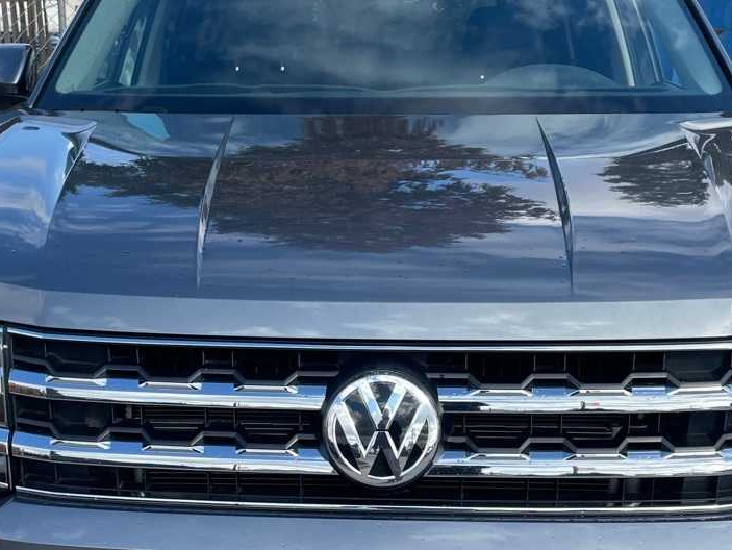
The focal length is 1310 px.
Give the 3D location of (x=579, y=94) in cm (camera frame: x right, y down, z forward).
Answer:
(49, -41, 304)

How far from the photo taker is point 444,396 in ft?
6.30

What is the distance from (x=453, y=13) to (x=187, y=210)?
1.35 m

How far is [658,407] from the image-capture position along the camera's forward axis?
6.28 feet

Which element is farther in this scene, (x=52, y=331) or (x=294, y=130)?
(x=294, y=130)

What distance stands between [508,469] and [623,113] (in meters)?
1.26

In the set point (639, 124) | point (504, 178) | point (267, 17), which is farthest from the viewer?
point (267, 17)

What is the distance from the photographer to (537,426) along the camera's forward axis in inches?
76.3

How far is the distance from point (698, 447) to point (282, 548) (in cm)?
63

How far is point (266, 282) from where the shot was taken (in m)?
1.95

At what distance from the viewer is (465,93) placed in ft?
9.98

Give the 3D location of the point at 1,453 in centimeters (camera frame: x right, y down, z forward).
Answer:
(-56, 28, 199)

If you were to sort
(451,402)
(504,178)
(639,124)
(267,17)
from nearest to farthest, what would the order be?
(451,402) < (504,178) < (639,124) < (267,17)

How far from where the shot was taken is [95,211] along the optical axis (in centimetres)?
221

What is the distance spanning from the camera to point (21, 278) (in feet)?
6.62

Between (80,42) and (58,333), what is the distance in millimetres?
1626

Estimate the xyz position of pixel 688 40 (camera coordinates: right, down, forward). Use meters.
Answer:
(0.81, -0.59, 3.34)

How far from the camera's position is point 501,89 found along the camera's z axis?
3070 millimetres

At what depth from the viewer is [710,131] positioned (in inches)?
110

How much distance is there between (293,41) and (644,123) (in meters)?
0.92

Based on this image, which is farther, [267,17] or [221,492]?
[267,17]

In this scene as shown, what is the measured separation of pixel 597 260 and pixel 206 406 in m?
0.63

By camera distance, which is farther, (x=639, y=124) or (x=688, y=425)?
(x=639, y=124)
